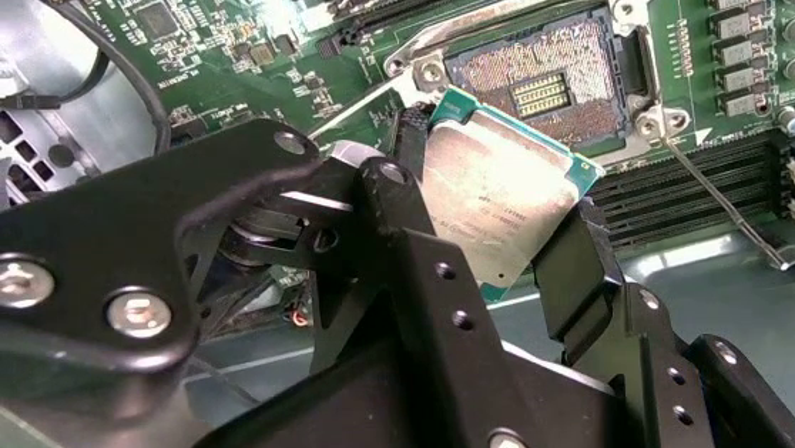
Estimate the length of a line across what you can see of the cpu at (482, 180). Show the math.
Real size ~ 4.3 cm
Opposite edges: (428, 136), (549, 236)
Size in the image = sqrt((549 - 428)**2 + (236 - 136)**2) = 157 px
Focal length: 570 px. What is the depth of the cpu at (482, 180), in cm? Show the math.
Depth = focal length * real size / size in the image = 570 * 4.3 / 157 = 15.6 cm
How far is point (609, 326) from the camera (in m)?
0.119
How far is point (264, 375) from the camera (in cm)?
28.3
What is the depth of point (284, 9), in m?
0.196
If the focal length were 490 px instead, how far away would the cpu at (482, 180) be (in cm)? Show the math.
Depth = focal length * real size / size in the image = 490 * 4.3 / 157 = 13.4 cm
